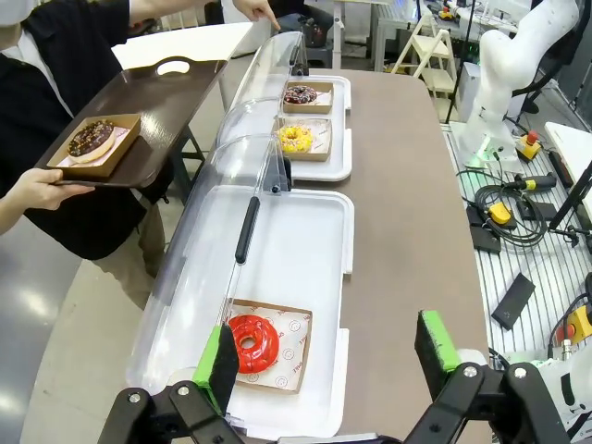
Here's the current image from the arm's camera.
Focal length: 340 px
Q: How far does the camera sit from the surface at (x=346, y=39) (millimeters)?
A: approx. 2851 millimeters
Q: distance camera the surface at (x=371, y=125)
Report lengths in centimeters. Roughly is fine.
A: approx. 84 centimeters
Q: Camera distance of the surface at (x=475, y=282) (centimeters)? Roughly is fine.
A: approx. 55 centimeters
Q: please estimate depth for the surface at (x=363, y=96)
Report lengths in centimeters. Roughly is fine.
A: approx. 93 centimeters
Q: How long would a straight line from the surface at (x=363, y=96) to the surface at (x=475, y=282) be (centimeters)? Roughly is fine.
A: approx. 63 centimeters
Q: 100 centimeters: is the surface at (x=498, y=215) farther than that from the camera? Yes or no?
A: no
